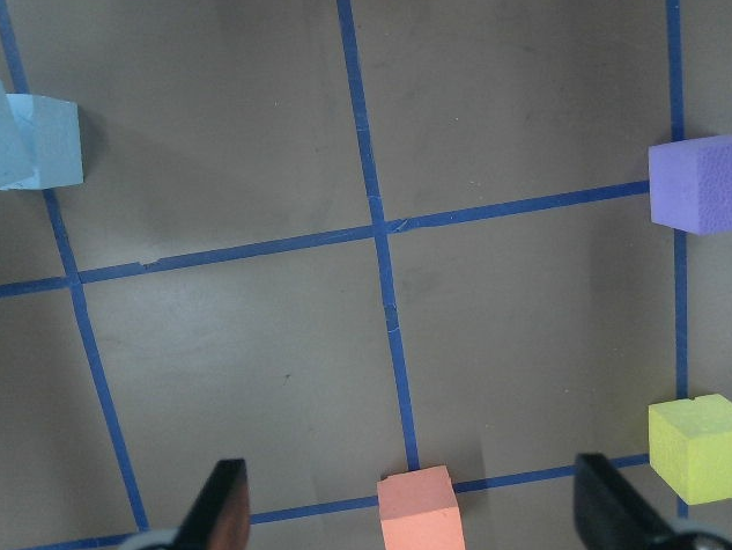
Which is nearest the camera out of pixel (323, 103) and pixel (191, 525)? pixel (191, 525)
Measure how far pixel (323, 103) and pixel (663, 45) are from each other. 25.5 centimeters
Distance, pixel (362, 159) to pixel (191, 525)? 33.0 centimeters
